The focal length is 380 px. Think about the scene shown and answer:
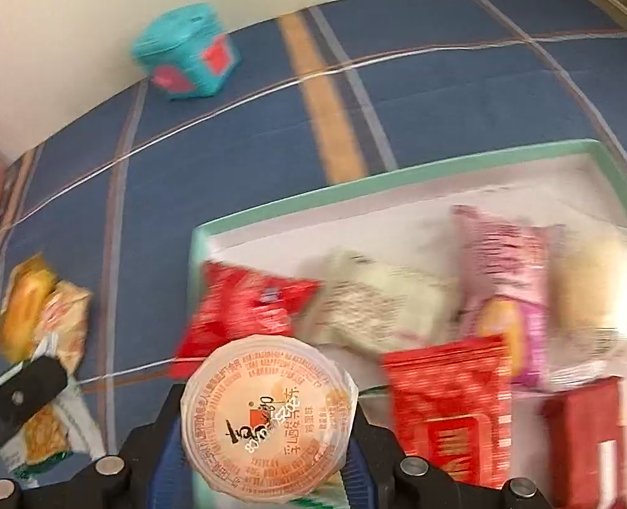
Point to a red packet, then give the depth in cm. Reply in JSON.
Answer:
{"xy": [446, 402], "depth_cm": 15.8}

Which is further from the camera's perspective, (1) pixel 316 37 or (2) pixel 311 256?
(1) pixel 316 37

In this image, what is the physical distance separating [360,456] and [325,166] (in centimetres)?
22.7

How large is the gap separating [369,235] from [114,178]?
0.264m

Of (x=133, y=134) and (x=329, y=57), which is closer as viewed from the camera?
(x=329, y=57)

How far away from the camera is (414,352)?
0.564ft

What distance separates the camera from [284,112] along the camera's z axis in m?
0.315

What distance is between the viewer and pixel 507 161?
0.221m

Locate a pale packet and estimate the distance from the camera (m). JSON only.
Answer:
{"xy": [380, 309], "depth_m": 0.198}

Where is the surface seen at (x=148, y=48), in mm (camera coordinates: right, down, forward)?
(-152, -208, 306)

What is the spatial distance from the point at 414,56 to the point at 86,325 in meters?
0.377

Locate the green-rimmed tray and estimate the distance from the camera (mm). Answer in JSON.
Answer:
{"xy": [404, 181], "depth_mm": 232}

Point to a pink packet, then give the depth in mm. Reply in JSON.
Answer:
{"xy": [503, 279], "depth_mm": 167}

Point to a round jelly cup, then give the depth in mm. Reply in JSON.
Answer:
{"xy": [268, 421], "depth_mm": 90}

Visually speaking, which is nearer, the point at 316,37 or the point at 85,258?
the point at 85,258

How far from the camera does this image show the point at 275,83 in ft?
1.113

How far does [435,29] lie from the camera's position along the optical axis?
0.328 metres

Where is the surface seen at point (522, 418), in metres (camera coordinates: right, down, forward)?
(0.117, 0.083, 0.169)

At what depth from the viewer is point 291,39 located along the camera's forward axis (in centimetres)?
37.6

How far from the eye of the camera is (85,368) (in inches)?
9.89

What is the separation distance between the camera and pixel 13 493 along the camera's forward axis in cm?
4.7

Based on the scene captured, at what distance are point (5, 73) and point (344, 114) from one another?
460 mm

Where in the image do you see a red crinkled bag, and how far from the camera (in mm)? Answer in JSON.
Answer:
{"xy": [243, 309], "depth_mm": 187}
